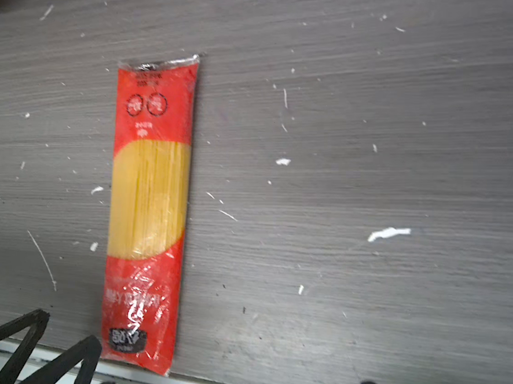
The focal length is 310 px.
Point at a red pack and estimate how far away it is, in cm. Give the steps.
Position in the image: (155, 86)
Endpoints: (111, 209), (185, 215)
Apparent size = √((185 - 111)² + (215 - 209)²) = 74 px
Physical size ≈ 7.8 cm
Depth = focal length · physical size / apparent size = 310 · 7.8 / 74 = 32.7 cm
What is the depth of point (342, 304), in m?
0.282
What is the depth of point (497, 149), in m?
0.251
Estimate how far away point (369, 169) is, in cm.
27.6
